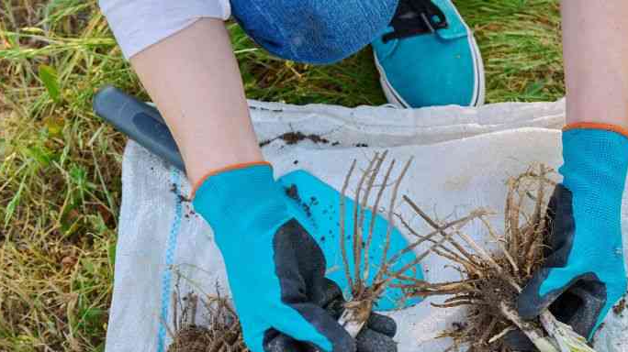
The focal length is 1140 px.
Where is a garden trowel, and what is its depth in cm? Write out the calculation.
Pixel: (295, 185)
Edges: (96, 96), (420, 278)
Apparent size = √((420 - 96)² + (278 - 96)²) = 372 px
Real size ≈ 32.4 cm
Depth = focal length × real size / apparent size = 1140 × 32.4 / 372 = 99.3 cm
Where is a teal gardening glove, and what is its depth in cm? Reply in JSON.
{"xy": [286, 284], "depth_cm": 83.8}
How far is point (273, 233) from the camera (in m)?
0.856
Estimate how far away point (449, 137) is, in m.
1.009
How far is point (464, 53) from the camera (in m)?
1.050
